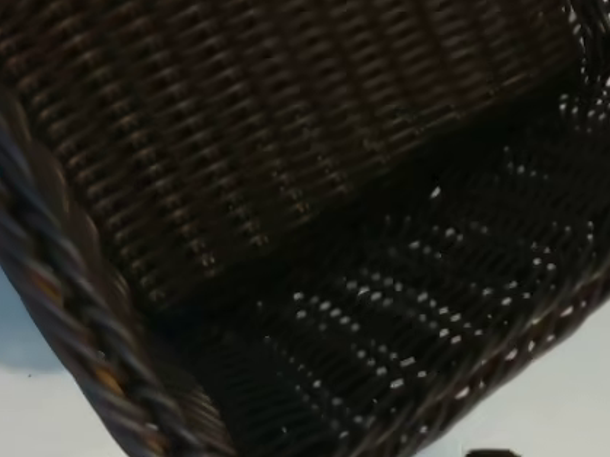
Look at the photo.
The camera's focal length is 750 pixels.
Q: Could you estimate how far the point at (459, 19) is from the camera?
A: ~0.325 m.
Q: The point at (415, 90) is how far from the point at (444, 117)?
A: ~0.018 m.
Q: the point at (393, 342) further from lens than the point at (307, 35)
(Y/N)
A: N.
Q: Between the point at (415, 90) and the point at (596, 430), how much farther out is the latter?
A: ~0.056 m.
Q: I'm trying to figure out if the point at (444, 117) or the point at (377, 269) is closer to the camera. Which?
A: The point at (377, 269).
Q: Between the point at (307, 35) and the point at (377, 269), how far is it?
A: ~0.093 m.
